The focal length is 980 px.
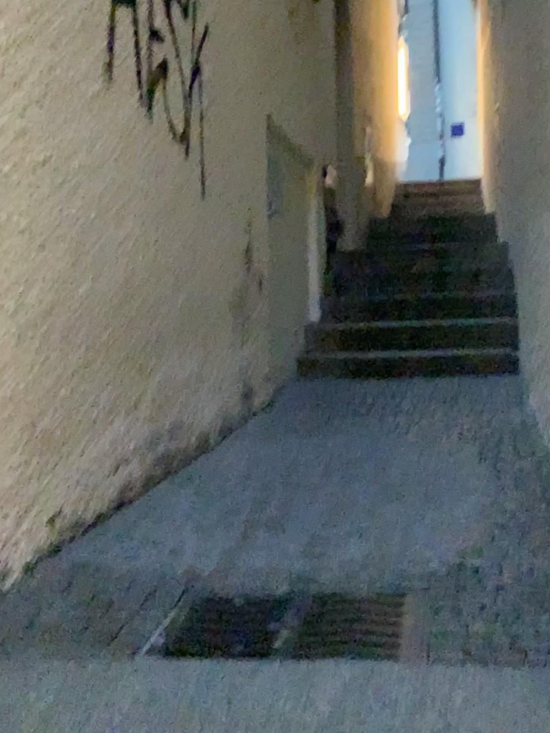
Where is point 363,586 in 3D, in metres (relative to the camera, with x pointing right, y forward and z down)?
(0.20, 2.25, 0.50)

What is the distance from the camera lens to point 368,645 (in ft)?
6.35

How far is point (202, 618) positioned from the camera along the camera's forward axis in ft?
6.89

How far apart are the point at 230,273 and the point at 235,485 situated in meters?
1.38

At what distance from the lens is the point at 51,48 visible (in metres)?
2.46

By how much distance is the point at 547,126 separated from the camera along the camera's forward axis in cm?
325

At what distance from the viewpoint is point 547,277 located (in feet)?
11.3

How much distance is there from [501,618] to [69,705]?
0.85 meters

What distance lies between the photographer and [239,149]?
4565mm

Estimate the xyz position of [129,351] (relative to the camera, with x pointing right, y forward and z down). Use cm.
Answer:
(-46, 309, -5)

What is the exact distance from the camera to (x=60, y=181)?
2.54 meters

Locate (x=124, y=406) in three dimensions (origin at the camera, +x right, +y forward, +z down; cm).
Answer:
(-46, 304, 12)

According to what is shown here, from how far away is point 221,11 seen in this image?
13.9ft

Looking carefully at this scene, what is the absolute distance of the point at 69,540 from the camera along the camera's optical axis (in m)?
2.63
